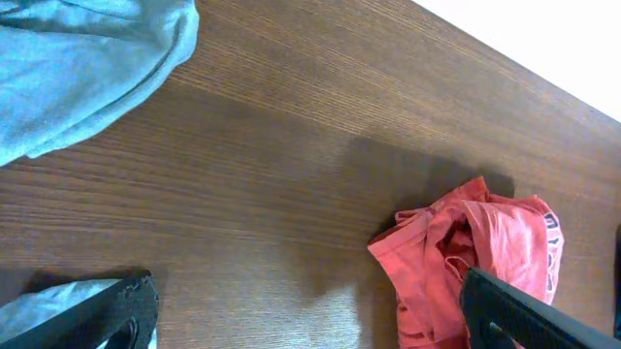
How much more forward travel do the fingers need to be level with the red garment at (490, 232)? 13.3 cm.
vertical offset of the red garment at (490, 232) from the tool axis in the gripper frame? 7.8 cm down.
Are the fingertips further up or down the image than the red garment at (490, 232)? Down.
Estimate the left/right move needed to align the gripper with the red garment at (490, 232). 14.3 cm right.
